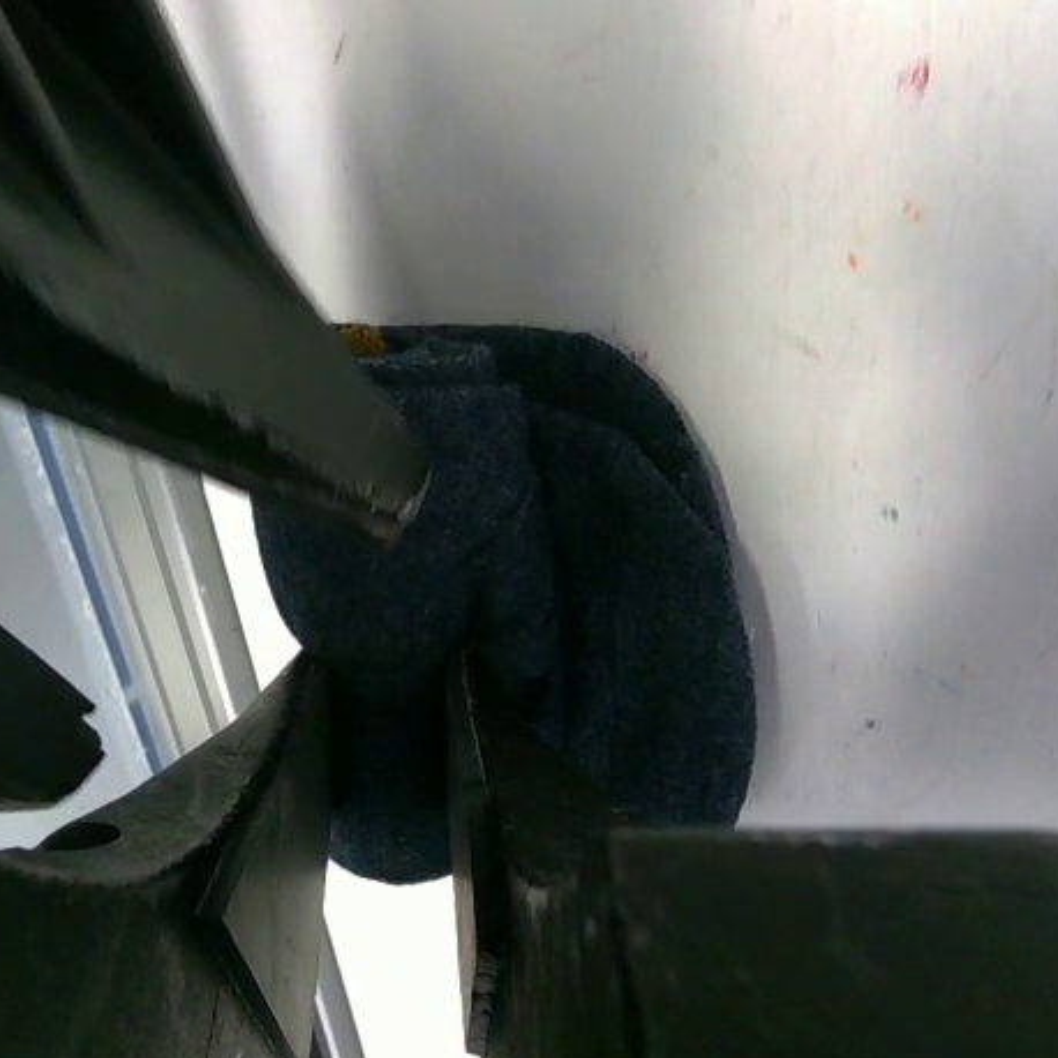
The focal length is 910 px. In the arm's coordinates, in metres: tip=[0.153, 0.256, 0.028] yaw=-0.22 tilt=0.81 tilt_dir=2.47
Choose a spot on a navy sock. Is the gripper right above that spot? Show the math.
Navy sock: pixel (592, 580)
Spot straight below the gripper: (477, 609)
Gap right in the picture ≈ 0.028 m
Gap up in the picture ≈ 0.024 m
Picture right, in the arm's axes = (cos(yaw), sin(yaw)) = (cos(-0.22), sin(-0.22)) = (0.976, -0.218)
Picture up, in the arm's axes = (-sin(yaw), cos(yaw)) = (0.218, 0.976)
Move = gap right · picture right + gap up · picture up = 0.028 · (0.976, -0.218) + 0.024 · (0.218, 0.976) = (0.033, 0.017) m
New position = tip + move = (0.153, 0.256) + (0.033, 0.017) = (0.186, 0.273) m
Length of the move = √(0.033² + 0.017²) = 0.037 m
Lined up (within 0.02 m)? 0.037 ≥ 0.02, so no
